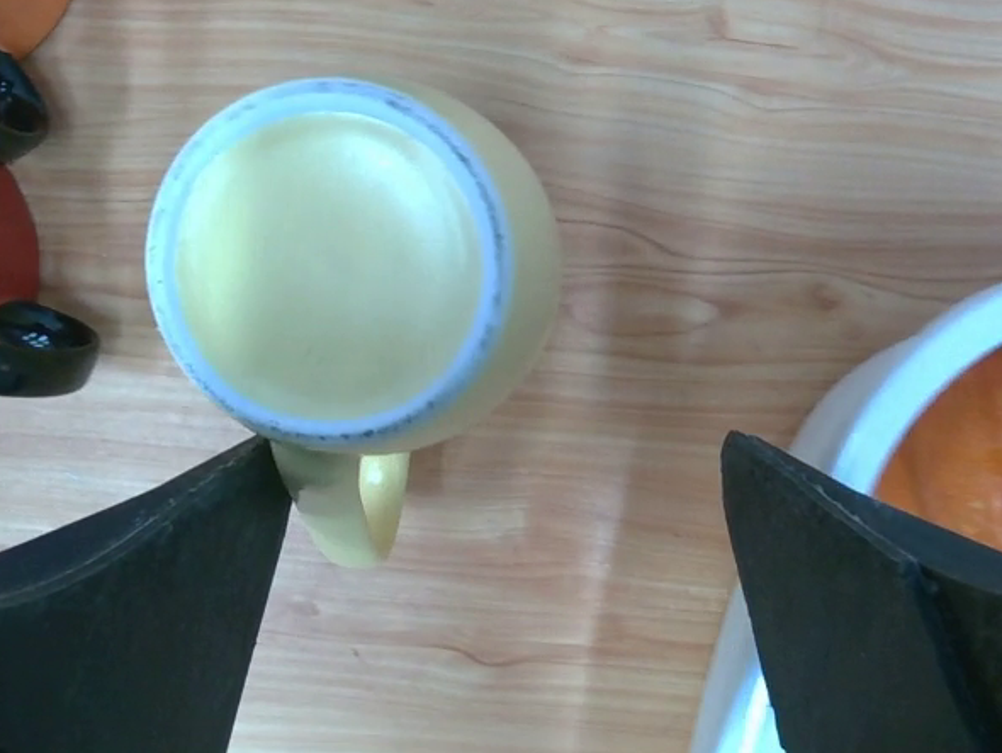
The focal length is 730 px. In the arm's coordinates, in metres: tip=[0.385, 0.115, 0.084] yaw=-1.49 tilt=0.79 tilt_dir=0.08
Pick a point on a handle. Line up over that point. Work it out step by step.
Handle: at (345, 505)
Spot straight below the gripper: (491, 402)
Error right in the picture ≈ -0.026 m
Error up in the picture ≈ -0.010 m
Picture right, in the arm's axes = (cos(yaw), sin(yaw)) = (cos(-1.49), sin(-1.49)) = (0.081, -0.997)
Picture up, in the arm's axes = (-sin(yaw), cos(yaw)) = (0.997, 0.081)
Move = error right * picture right + error up * picture up = -0.026 * (0.081, -0.997) + (-0.010) * (0.997, 0.081) = (-0.012, 0.025) m
Goal = tip + move = (0.385, 0.115) + (-0.012, 0.025) = (0.373, 0.140) m
Length of the move = sqrt((-0.012)^2 + 0.025^2) = 0.028 m
Already lined up (within 0.02 m)? 0.028 >= 0.02, so no
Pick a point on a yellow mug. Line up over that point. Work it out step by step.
Yellow mug: at (328, 255)
Spot straight below the gripper: (491, 402)
Error right in the picture ≈ -0.018 m
Error up in the picture ≈ 0.037 m
Picture right, in the arm's axes = (cos(yaw), sin(yaw)) = (cos(-1.49), sin(-1.49)) = (0.081, -0.997)
Picture up, in the arm's axes = (-sin(yaw), cos(yaw)) = (0.997, 0.081)
Move = error right * picture right + error up * picture up = -0.018 * (0.081, -0.997) + 0.037 * (0.997, 0.081) = (0.035, 0.021) m
Goal = tip + move = (0.385, 0.115) + (0.035, 0.021) = (0.420, 0.136) m
Length of the move = sqrt(0.035^2 + 0.021^2) = 0.041 m
Already lined up (within 0.02 m)? 0.041 >= 0.02, so no
